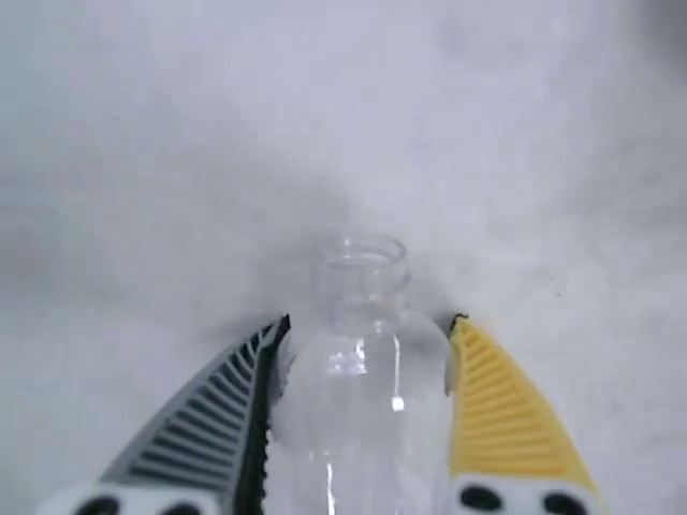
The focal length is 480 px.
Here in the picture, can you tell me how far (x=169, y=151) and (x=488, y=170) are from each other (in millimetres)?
73

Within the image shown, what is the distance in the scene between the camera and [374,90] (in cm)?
10.5

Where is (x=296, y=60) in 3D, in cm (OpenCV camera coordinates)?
(-1.0, -4.1, 10.2)

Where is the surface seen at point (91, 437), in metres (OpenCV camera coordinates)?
(-0.073, 0.051, 0.139)

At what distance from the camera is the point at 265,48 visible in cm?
10.1

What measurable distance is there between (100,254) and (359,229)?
64 mm

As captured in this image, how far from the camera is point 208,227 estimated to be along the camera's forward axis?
0.384 feet

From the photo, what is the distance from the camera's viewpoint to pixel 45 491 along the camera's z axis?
0.487 ft

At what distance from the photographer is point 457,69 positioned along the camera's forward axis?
0.342ft

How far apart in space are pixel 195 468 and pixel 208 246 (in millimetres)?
54

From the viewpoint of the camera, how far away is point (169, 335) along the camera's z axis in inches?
5.08

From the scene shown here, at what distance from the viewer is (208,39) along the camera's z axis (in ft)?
0.327

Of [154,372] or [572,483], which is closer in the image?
[572,483]

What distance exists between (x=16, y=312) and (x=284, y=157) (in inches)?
3.18

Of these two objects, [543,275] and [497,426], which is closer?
[497,426]

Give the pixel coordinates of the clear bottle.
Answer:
(366,385)

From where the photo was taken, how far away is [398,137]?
0.360 ft
